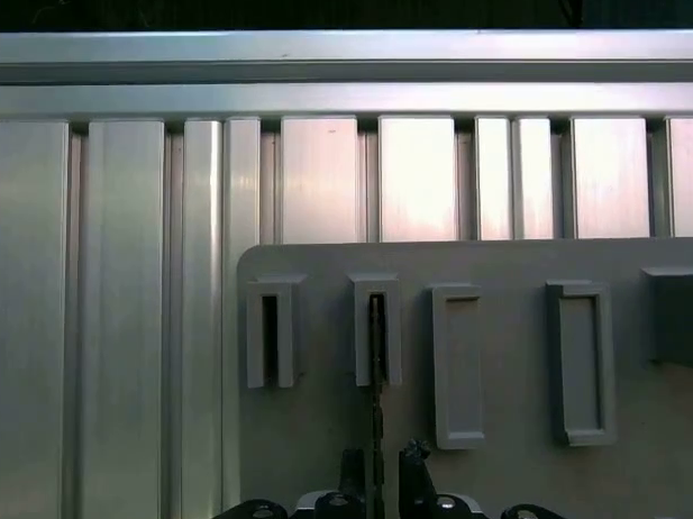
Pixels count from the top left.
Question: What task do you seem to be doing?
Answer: Inserting a thin, dark piece into a slot, or pulling it out.

Question: For the log: distance between the spot at (376, 363) and the surface at (74, 136)? (in cm) No need to be exact. Just the number.
Answer: 15

Question: Tell me how far it is between the grey holder at (511, 273) and the slatted aluminium table at (119, 273). (in cm) No need to be exact. Just the number.
Answer: 15

Question: depth of the grey holder at (511, 273)
(in cm) No need to be exact. Just the number.
Answer: 17

Question: Pick the nearer of the spot at (376, 363) and the slatted aluminium table at (119, 273).
Answer: spot at (376, 363)

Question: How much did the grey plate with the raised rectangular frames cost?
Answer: Can't tell from a photo.

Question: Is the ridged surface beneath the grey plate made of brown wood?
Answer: No, the ridged surface is shiny silver metal.

